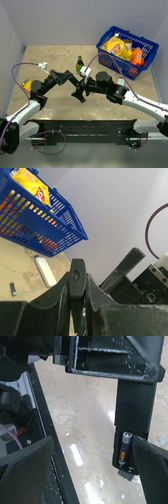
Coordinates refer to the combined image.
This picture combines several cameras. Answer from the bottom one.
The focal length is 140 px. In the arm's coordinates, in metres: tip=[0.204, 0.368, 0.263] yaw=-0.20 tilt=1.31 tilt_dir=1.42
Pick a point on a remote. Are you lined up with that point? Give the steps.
Remote: at (134, 406)
Spot straight below the gripper: (108, 466)
Gap right in the image ≈ 0.047 m
Gap up in the image ≈ 0.027 m
Image right, in the arm's axes = (cos(yaw), sin(yaw)) = (cos(-0.20), sin(-0.20)) = (0.980, -0.199)
Image up, in the arm's axes = (-sin(yaw), cos(yaw)) = (0.199, 0.980)
Move = gap right · image right + gap up · image up = 0.047 · (0.980, -0.199) + 0.027 · (0.199, 0.980) = (0.051, 0.017) m
Goal = tip + move = (0.204, 0.368) + (0.051, 0.017) = (0.255, 0.385) m
Length of the move = √(0.051² + 0.017²) = 0.054 m
Lined up (within 0.02 m)? 0.054 ≥ 0.02, so no
